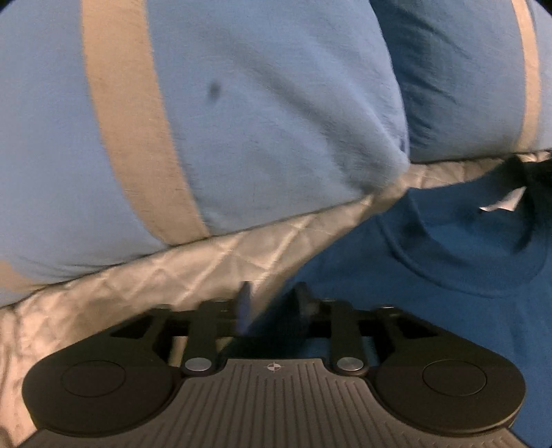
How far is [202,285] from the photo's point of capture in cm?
19.0

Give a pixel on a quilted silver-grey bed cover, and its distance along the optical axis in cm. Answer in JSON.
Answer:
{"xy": [194, 262], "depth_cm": 20.4}

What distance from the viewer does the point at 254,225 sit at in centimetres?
21.4

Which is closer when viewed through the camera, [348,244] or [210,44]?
[210,44]

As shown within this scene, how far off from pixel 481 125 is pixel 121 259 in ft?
1.279

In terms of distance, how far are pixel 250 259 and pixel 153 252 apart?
0.094 m

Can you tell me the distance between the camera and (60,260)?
180 millimetres

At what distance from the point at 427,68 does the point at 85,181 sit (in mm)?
286

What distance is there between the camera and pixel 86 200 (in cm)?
15.2

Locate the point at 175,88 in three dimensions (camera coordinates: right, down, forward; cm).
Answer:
(-6.1, -8.8, 13.2)

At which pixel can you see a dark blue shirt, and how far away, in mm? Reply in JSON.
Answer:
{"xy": [431, 241], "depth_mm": 146}

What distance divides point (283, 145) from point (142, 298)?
0.165 meters

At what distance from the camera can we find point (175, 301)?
0.185 meters

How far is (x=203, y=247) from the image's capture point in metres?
0.212

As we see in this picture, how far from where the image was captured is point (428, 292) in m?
0.130

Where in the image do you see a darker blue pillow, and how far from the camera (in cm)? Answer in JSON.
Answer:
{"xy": [458, 86], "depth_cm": 16.3}

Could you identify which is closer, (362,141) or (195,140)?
(195,140)

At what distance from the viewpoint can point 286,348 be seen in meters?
0.125

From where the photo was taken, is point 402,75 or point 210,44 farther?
point 402,75

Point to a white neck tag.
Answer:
(503,203)

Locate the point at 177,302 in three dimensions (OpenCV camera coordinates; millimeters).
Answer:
(-75, 56, 183)
